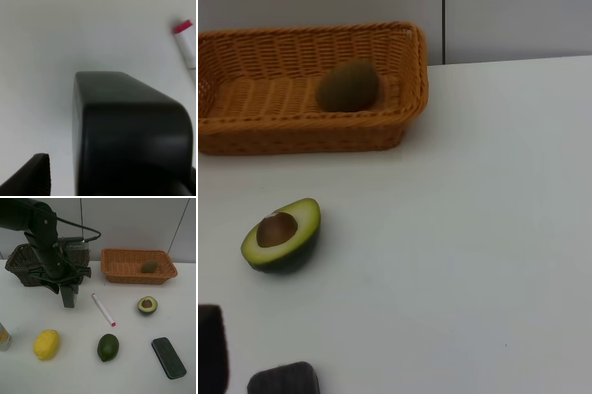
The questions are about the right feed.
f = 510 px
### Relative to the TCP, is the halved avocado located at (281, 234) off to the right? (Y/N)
N.

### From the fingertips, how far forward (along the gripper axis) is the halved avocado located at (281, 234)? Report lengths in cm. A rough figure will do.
Estimated 29 cm.

